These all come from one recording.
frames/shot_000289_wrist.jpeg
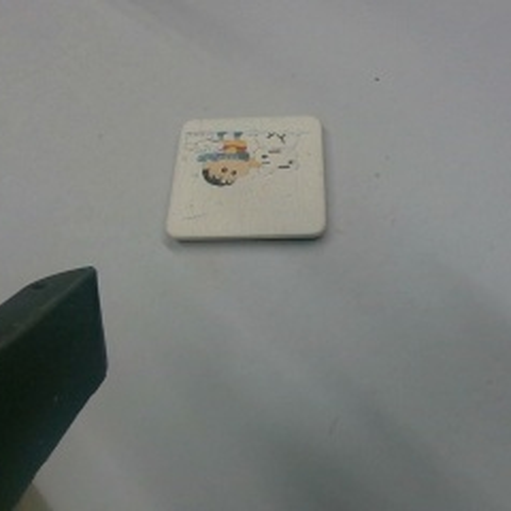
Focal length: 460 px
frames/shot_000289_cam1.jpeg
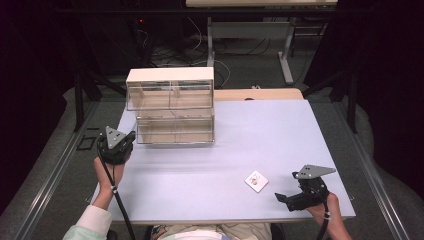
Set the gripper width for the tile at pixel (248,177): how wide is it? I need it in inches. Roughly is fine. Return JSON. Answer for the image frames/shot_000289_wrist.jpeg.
{"result_in": 2}
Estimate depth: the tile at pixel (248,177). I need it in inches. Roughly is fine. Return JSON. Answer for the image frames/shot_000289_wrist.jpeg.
{"result_in": 7}
